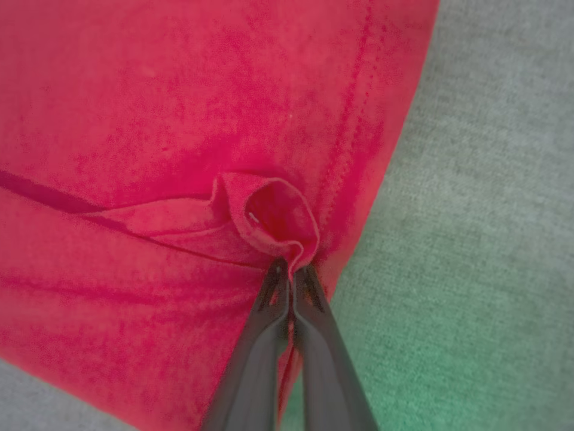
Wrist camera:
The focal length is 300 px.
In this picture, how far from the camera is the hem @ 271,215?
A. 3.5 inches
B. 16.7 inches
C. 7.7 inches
A. 3.5 inches
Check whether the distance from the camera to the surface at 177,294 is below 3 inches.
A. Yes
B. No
B. No
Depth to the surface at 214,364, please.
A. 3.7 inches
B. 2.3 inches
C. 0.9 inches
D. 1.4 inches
A. 3.7 inches
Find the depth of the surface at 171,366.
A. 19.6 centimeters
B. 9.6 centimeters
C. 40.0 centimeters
B. 9.6 centimeters
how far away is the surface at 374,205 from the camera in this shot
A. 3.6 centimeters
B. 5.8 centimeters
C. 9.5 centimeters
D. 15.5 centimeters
C. 9.5 centimeters
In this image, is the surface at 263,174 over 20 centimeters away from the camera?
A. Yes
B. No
B. No
